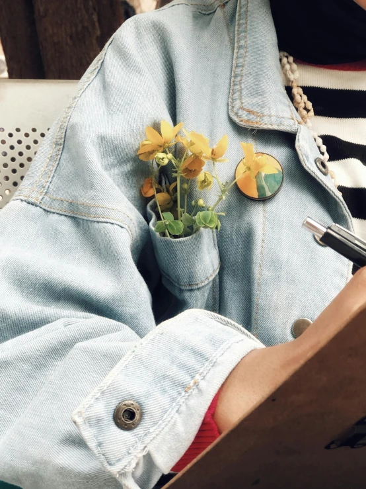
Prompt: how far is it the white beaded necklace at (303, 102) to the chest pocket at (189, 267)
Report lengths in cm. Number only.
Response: 20.5

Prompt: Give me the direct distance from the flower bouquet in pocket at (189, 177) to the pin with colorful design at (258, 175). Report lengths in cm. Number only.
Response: 7.5

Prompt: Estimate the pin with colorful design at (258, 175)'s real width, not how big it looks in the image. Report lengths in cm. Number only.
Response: 4.0

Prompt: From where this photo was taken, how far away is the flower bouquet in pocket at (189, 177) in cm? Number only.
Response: 57.5

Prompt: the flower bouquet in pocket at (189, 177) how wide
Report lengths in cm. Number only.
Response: 8.6

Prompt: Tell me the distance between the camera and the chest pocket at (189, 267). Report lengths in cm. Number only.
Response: 59.3

